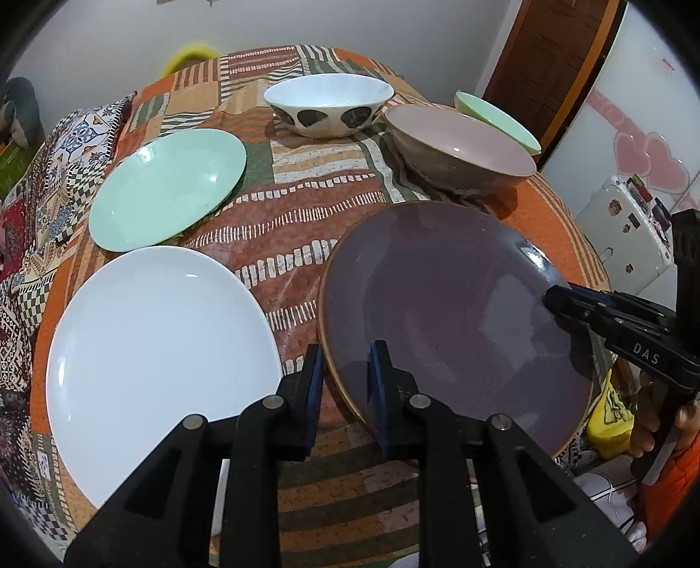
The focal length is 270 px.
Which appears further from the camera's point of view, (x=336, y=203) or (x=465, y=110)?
(x=465, y=110)

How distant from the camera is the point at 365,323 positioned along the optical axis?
13.9 centimetres

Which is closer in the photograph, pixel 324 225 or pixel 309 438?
pixel 309 438

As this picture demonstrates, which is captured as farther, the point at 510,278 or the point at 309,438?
the point at 510,278

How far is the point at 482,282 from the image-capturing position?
0.173 meters

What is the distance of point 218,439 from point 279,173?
21.1 cm

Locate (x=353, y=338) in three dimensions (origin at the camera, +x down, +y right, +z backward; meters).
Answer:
(0.028, 0.001, -0.131)

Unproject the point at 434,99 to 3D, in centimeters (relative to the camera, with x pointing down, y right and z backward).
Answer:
(-144.9, 66.2, -169.7)

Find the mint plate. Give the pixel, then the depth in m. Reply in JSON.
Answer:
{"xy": [169, 188], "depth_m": 0.212}

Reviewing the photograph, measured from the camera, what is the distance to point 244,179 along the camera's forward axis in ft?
0.705

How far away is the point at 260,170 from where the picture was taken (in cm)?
22.0

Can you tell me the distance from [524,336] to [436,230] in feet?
0.327

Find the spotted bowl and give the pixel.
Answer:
[328,105]

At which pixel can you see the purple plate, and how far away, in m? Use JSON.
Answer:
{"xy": [455, 306], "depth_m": 0.159}

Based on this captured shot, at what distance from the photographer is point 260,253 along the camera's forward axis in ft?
0.569

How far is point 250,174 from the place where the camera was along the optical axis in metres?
0.219

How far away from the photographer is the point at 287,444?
64mm

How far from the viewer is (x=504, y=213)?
0.222 metres

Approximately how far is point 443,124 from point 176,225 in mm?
291

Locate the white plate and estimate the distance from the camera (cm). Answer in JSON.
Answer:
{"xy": [162, 358], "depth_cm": 13.3}

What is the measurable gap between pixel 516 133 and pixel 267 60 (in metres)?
0.580
